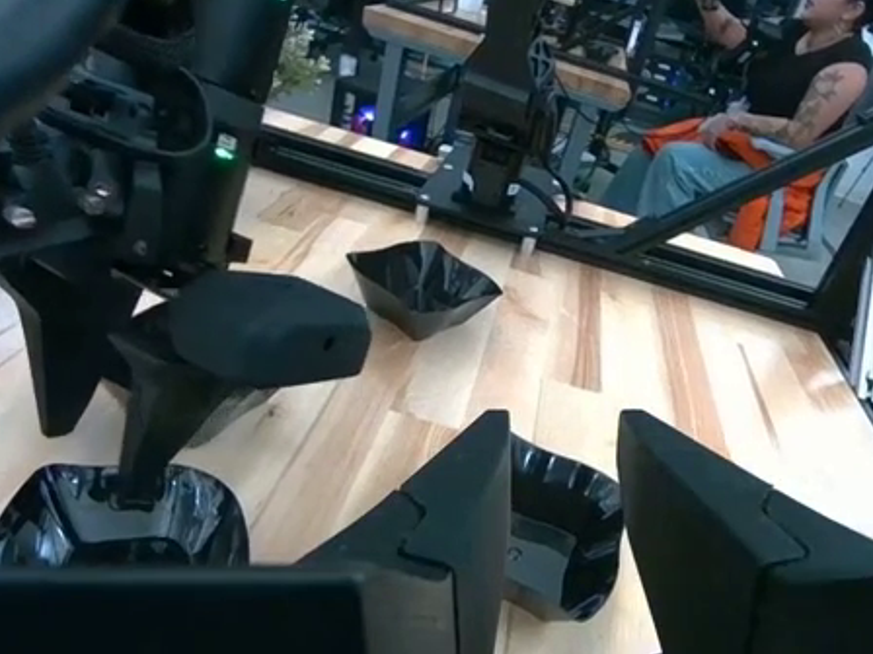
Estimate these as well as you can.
In the end effector's own frame, reaching the black mini plate at (67, 528) takes a move of 17.5 centimetres left, 9.2 centimetres down and 9.6 centimetres forward.
